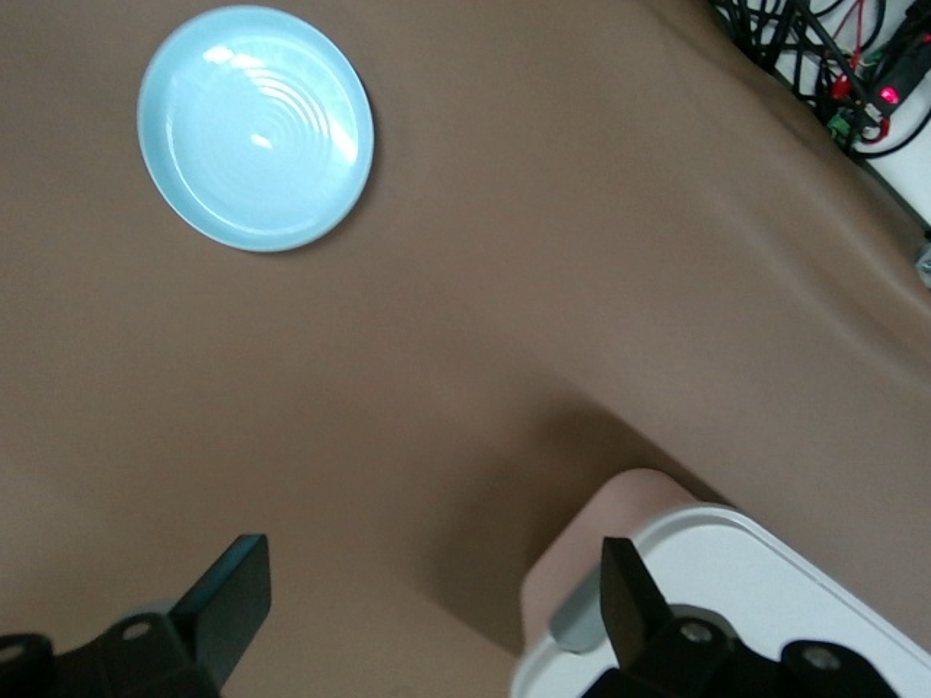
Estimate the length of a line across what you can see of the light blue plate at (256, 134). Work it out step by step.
Physical size ≈ 18.5 cm
Edge pixels: (138, 128), (373, 128)
Size in the image = 373 - 138 = 235 px
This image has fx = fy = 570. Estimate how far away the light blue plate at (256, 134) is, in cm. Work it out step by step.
Depth = focal length × physical size / size in the image = 570 × 18.5 / 235 = 44.9 cm
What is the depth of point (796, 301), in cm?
51.6
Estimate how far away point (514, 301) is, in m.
0.504
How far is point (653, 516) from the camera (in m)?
0.400
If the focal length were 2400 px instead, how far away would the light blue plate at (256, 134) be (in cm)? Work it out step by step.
Depth = focal length × physical size / size in the image = 2400 × 18.5 / 235 = 188.9 cm
